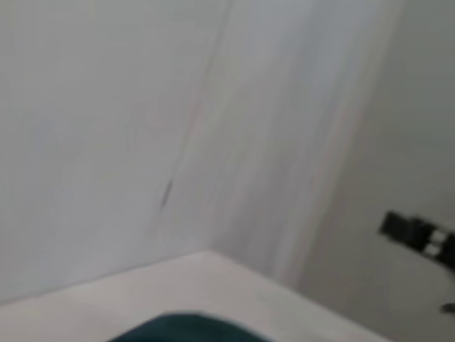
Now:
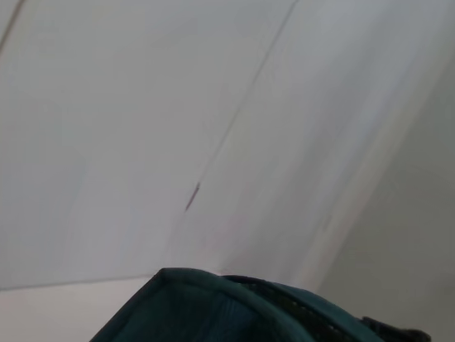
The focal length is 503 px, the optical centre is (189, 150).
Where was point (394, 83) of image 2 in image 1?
[350, 46]
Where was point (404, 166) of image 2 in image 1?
[375, 121]
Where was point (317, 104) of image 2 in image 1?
[274, 83]
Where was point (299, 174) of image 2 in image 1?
[269, 149]
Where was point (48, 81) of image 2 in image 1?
[7, 120]
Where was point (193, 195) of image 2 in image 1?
[168, 190]
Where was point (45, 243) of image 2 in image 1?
[32, 261]
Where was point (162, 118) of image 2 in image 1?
[123, 128]
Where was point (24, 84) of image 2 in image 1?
out of view
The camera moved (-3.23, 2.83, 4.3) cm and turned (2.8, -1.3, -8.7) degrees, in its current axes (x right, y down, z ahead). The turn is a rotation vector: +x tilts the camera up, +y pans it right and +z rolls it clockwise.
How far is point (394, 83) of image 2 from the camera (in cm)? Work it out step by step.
In image 1: (350, 46)
Lens distortion: small
Without the rotation = (350, 46) rotated by (-2.8, 1.3, 8.7) degrees = (373, 97)
Disparity in x = 373 - 394 = -21 px
Pixels from centre = 373 - 189 = 184 px
Depth = (focal length * move right - pixels from centre * move ahead) / disparity = (503 * (-3.23) - 184 * 4.3) / (-21) = (-1624.69 - 791.2) / (-21) = -2415.89 / (-21) = 115.0 cm
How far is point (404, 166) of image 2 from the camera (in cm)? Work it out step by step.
In image 1: (375, 121)
Lens distortion: small
Without the rotation = (375, 121) rotated by (-2.8, 1.3, 8.7) degrees = (388, 175)
Disparity in x = 388 - 404 = -16 px
Pixels from centre = 388 - 189 = 199 px
Depth = (focal length * move right - pixels from centre * move ahead) / disparity = (503 * (-3.23) - 199 * 4.3) / (-16) = (-1624.69 - 855.7) / (-16) = -2480.39 / (-16) = 155.0 cm
